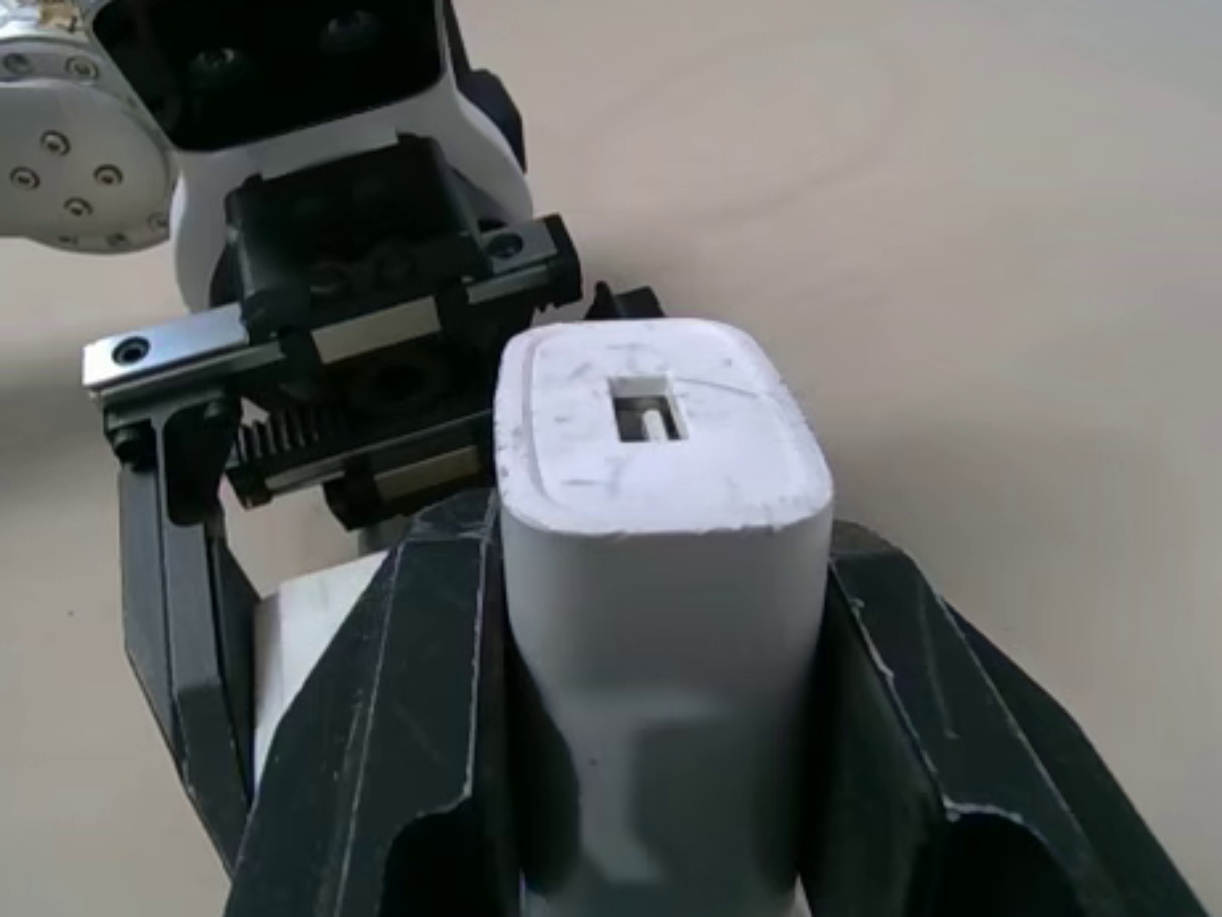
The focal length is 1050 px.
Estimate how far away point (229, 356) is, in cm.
14.5
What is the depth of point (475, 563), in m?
0.077
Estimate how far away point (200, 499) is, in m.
0.145
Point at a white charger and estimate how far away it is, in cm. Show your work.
Location: (664, 486)
Edge pixels: (530, 669), (813, 653)
Apparent size = √((813 − 530)² + (669 − 653)²) = 283 px
Actual size ≈ 1.9 cm
Distance = focal length × actual size / apparent size = 1050 × 1.9 / 283 = 7.0 cm
